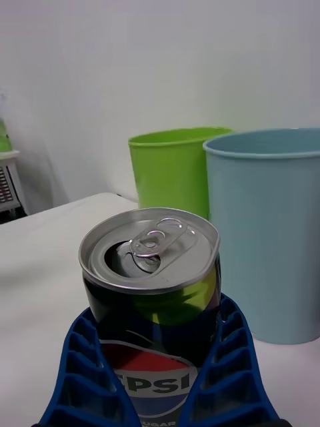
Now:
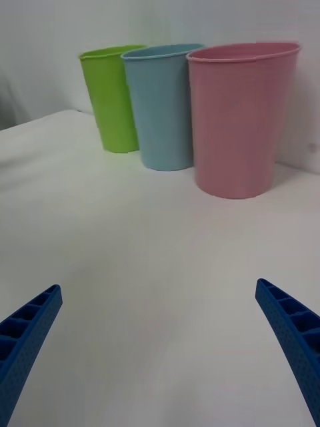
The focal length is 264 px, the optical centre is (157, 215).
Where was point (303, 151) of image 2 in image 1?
out of view
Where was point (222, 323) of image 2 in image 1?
out of view
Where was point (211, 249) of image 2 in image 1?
out of view
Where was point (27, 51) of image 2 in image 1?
[70, 129]
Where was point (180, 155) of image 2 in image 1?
[303, 321]
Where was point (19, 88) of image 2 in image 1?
[59, 164]
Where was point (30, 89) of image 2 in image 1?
[69, 166]
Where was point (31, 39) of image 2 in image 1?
[76, 118]
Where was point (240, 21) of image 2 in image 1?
out of view
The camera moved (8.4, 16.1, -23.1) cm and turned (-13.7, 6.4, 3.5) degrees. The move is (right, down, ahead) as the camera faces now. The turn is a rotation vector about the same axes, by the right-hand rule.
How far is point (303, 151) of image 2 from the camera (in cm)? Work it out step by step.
Match in image 1: out of view, so can't triangulate
Estimated depth ≈ 50.1 cm
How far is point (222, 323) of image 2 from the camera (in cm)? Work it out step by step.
Match in image 1: out of view, so can't triangulate
Estimated depth ≈ 29.0 cm
